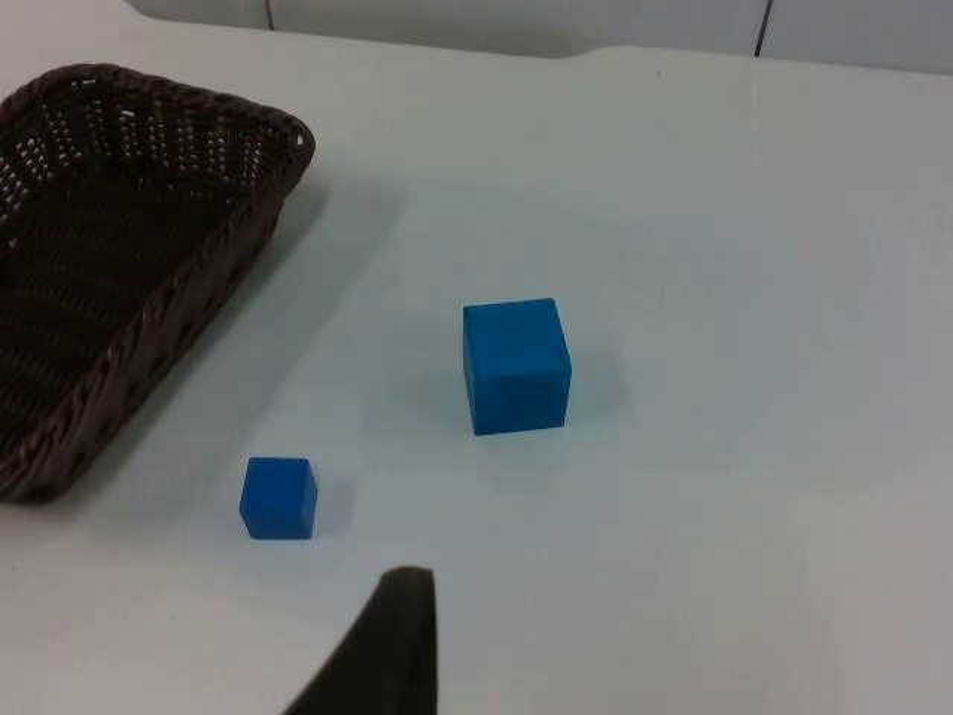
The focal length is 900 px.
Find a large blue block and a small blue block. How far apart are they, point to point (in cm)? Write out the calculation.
Large blue block: at (515, 365), depth ≈ 44.9 cm
Small blue block: at (279, 496), depth ≈ 42.5 cm
Offset across the image ≈ 12.8 cm
Depth offset = 44.9 − 42.5 = 2.4 cm
Straight-line distance = √(offset across the image² + depth offset²) = √(12.8² + 2.4²) = 13.0 cm
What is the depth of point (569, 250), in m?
0.581
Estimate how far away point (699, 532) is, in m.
0.445
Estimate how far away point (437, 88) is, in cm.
70.3
